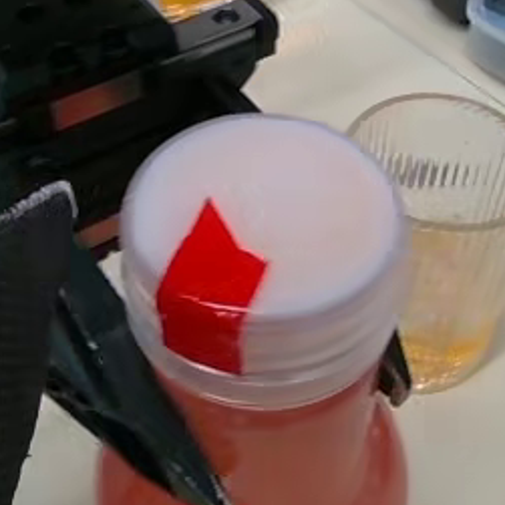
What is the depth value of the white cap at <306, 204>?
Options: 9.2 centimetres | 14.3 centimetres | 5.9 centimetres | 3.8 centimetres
9.2 centimetres
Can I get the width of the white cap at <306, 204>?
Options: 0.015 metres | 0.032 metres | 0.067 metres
0.032 metres
